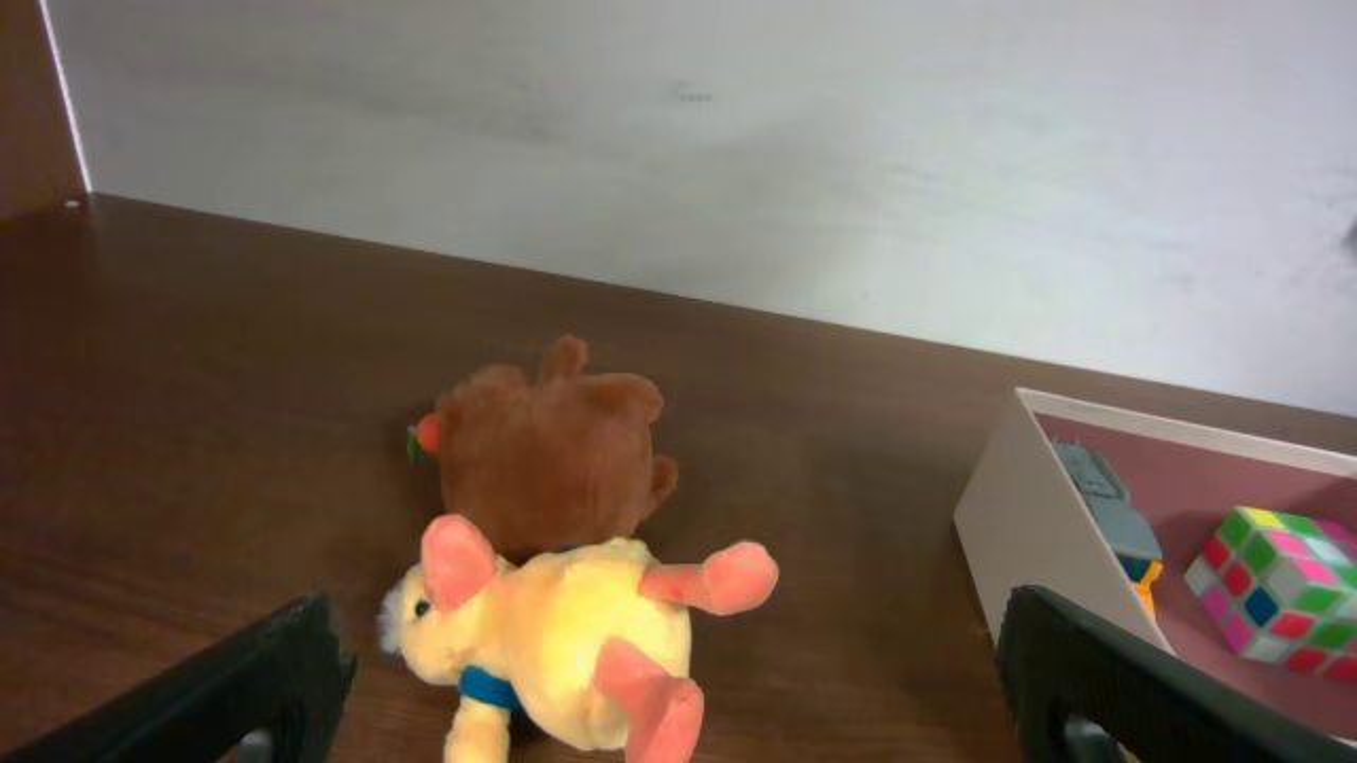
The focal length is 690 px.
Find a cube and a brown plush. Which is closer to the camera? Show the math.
Cube: pixel (1269, 575), depth ≈ 33.8 cm
Brown plush: pixel (554, 473), depth ≈ 28.9 cm
Compare the depths: 28.9 < 33.8
Closer: brown plush
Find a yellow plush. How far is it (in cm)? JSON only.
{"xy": [558, 634], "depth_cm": 21.9}
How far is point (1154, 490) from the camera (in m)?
0.377
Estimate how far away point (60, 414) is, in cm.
35.9
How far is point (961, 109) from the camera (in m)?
0.536
